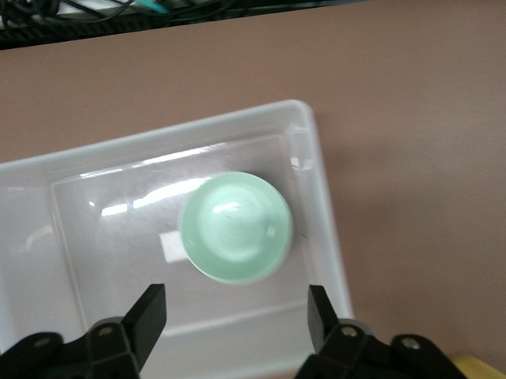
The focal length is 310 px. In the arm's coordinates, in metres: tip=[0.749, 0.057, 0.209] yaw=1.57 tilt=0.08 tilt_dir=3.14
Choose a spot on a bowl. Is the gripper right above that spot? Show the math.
Bowl: at (235, 227)
Where the gripper would land: (247, 243)
Gap right in the image ≈ -0.014 m
Gap up in the image ≈ 0.019 m
Image right, in the arm's axes = (cos(yaw), sin(yaw)) = (cos(1.57), sin(1.57)) = (0.001, 1.000)
Image up, in the arm's axes = (-sin(yaw), cos(yaw)) = (-1.000, 0.001)
Move = gap right * image right + gap up * image up = -0.014 * (0.001, 1.000) + 0.019 * (-1.000, 0.001) = (-0.019, -0.014) m
Target = tip + move = (0.749, 0.057) + (-0.019, -0.014) = (0.730, 0.043) m
Length of the move = sqrt((-0.019)^2 + (-0.014)^2) = 0.024 m
Lined up (within 0.02 m)? 0.024 >= 0.02, so no
